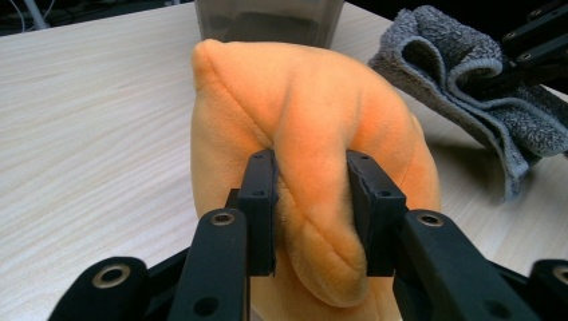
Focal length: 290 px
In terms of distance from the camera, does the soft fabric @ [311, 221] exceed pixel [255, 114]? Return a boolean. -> False
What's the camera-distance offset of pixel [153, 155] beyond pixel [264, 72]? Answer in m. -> Roughly 0.11 meters.
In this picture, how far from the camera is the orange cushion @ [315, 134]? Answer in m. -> I'd say 0.10 meters.
